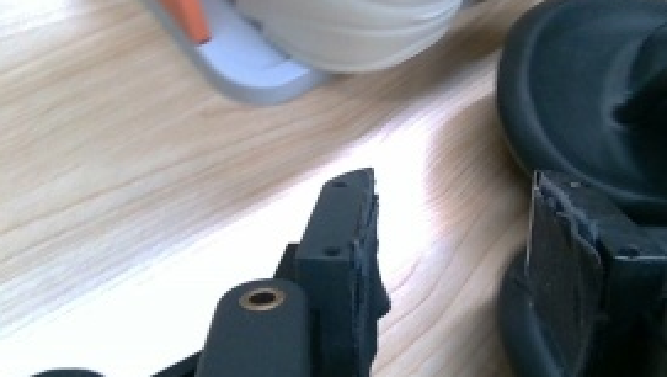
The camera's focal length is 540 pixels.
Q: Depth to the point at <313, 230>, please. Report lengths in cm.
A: 8.7 cm
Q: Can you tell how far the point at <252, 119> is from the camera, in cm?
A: 21.9 cm
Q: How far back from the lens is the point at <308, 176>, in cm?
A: 21.2 cm
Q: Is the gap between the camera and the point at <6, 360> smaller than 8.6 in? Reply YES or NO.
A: YES
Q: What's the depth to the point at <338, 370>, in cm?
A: 8.2 cm
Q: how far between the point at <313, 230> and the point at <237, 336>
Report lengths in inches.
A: 0.9 in
